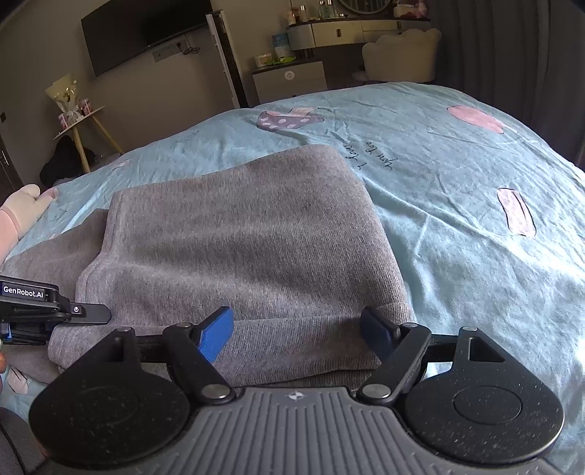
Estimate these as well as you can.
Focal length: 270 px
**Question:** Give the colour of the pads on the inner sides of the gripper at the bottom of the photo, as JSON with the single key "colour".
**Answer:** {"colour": "blue"}

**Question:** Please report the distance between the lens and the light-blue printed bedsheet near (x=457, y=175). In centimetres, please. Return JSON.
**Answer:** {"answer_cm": 26.4}

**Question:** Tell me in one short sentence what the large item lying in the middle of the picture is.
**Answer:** It is a folded piece of soft fabric, probably a garment.

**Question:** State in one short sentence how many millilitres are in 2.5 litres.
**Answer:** There are 2,500 millilitres in 2.5 litres.

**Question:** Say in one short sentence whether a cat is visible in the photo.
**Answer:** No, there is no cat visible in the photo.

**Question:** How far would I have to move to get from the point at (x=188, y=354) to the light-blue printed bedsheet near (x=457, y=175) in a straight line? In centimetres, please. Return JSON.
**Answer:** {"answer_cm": 31.1}

